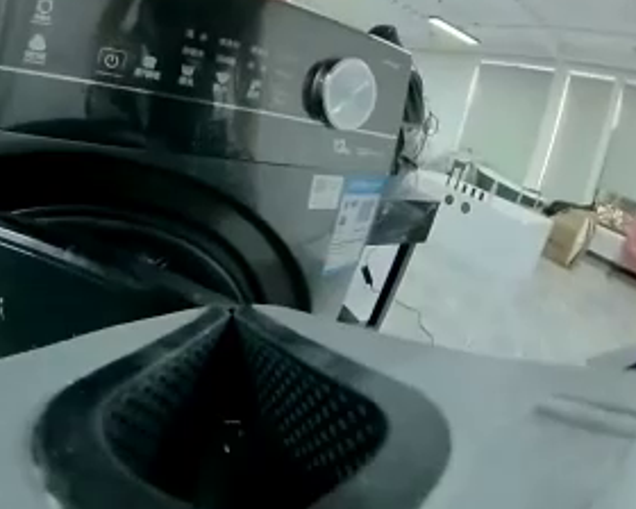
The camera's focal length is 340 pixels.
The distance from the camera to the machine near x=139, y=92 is 19.2 centimetres.
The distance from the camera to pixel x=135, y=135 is 20.6 centimetres.
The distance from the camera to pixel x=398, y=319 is 223.3 centimetres.
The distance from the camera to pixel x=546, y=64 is 472.4 centimetres.
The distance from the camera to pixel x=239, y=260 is 32.8 centimetres.
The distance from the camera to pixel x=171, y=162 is 23.3 centimetres.
